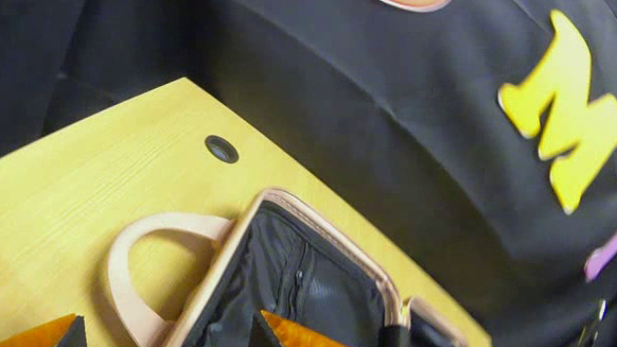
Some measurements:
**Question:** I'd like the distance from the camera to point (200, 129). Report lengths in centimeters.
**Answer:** Roughly 41.5 centimeters.

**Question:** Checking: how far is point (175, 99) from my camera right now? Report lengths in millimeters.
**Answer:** The depth is 429 millimeters.

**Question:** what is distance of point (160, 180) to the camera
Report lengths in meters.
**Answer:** It's roughly 0.290 meters from the lens.

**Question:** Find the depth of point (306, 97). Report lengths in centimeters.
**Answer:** I'd estimate 52.7 centimeters.

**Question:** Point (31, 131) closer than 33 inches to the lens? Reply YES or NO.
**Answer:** YES

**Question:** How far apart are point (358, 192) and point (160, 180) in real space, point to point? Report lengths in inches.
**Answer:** My estimate is 15.2 inches.

